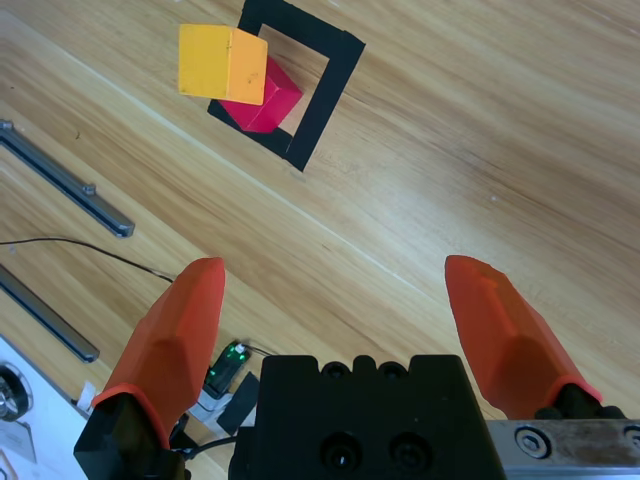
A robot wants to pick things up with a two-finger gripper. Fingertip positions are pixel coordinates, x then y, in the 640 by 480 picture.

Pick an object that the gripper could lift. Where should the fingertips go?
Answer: [[228, 126], [242, 7]]

